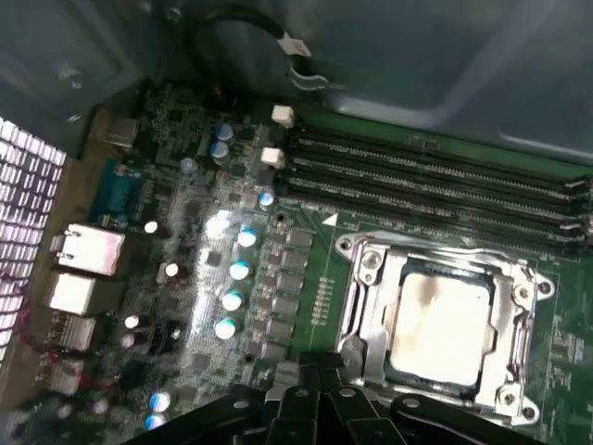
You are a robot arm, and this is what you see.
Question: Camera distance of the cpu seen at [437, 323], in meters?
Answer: I'd say 0.161 meters.

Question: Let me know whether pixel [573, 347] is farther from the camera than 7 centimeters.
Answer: Yes.

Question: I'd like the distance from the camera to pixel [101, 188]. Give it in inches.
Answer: It's roughly 6.6 inches from the lens.

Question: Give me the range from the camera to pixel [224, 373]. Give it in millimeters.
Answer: 166 millimeters from the camera.

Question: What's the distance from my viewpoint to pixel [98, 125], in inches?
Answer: Approximately 6.1 inches.

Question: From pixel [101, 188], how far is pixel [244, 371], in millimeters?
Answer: It comes to 106 millimeters.

